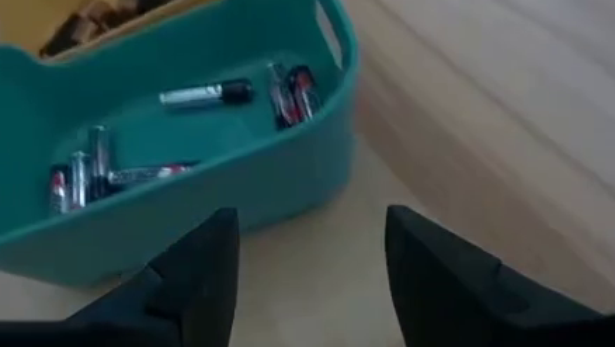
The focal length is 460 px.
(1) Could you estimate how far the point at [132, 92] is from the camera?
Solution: About 213 mm
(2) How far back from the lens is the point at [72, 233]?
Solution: About 135 mm
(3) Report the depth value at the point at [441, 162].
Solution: About 180 mm
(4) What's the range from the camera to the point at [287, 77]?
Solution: About 207 mm
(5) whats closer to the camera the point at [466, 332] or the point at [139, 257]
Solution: The point at [466, 332]
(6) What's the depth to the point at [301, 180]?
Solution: About 149 mm
